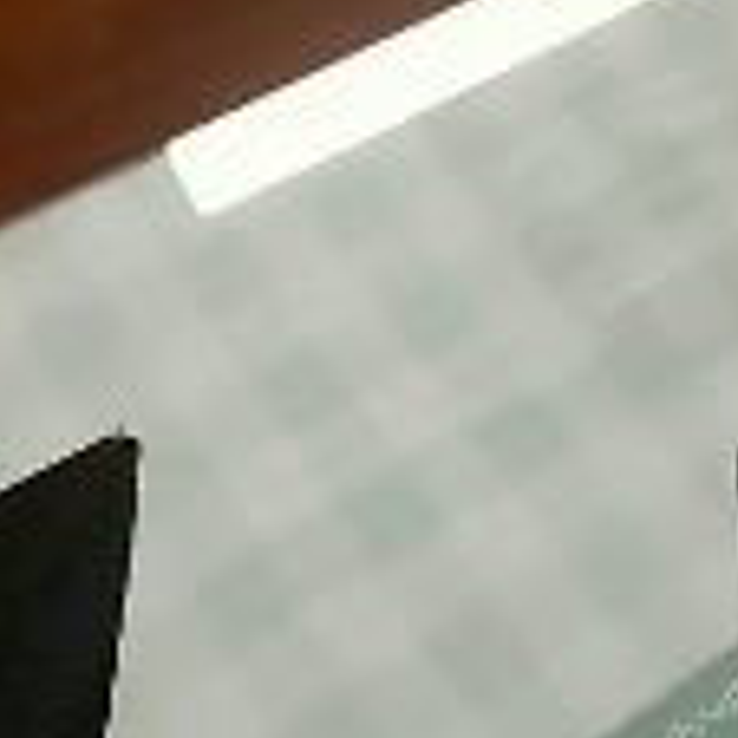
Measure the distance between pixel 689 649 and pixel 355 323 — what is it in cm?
22.1

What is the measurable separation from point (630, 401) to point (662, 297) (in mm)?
63

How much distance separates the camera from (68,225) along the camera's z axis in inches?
31.10

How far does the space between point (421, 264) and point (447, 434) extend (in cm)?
9.4

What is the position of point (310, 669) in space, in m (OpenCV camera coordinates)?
(-0.025, 0.130, 0.697)

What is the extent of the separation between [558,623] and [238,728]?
148 mm

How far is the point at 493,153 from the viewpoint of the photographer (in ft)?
2.701

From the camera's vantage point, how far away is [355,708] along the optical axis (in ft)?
2.265

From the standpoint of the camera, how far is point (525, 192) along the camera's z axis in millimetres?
814

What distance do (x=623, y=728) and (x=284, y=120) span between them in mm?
352

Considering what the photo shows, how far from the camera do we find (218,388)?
2.476 ft

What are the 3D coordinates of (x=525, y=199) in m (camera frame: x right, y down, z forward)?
(0.082, -0.088, 0.811)

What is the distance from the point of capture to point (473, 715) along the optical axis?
27.21 inches

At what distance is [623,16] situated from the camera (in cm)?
87.2

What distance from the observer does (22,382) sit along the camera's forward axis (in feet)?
2.462

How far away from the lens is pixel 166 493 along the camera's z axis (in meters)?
0.730

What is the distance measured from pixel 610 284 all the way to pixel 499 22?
6.80 inches

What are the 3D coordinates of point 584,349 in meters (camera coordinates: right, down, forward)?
(0.107, -0.010, 0.775)
